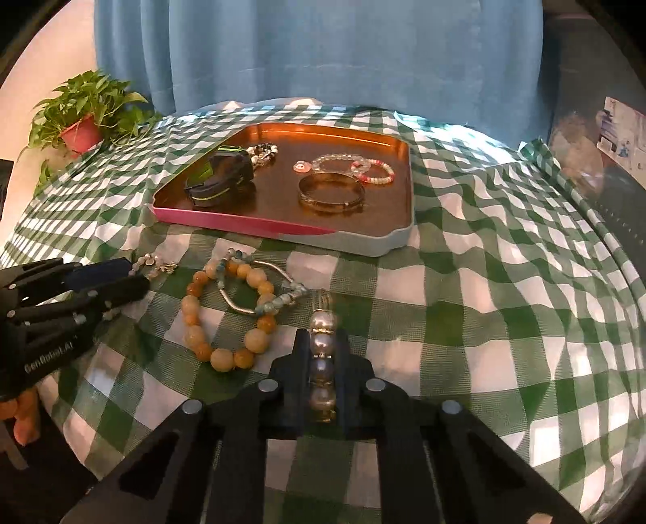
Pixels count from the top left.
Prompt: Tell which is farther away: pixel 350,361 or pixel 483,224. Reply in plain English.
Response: Pixel 483,224 is deeper.

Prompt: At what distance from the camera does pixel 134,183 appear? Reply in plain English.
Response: I'd estimate 267 millimeters.

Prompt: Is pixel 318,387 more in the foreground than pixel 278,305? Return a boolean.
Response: True

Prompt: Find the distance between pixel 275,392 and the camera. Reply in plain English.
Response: Close to 74 millimeters.

